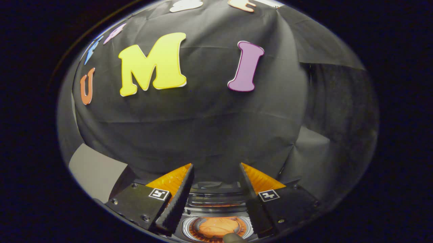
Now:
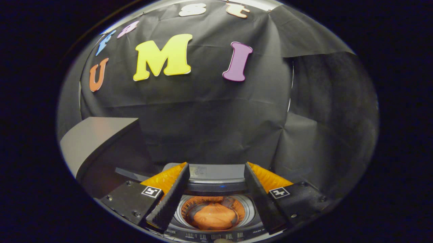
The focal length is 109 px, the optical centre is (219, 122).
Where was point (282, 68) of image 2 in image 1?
[299, 75]
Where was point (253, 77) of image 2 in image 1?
[264, 85]
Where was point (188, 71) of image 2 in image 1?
[184, 83]
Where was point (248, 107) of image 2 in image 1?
[257, 122]
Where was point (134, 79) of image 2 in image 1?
[121, 94]
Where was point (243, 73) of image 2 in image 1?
[253, 81]
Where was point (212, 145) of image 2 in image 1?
[216, 160]
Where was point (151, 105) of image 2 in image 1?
[145, 123]
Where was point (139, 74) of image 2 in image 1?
[125, 88]
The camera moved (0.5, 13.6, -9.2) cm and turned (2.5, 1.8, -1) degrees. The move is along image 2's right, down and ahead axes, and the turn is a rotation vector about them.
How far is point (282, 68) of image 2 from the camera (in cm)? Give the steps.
Match in image 1: (299, 75)
Lens distortion: too large to triangulate
Depth ≈ 49.8 cm
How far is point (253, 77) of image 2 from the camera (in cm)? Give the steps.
Match in image 1: (264, 85)
Lens distortion: too large to triangulate
Depth ≈ 59.1 cm
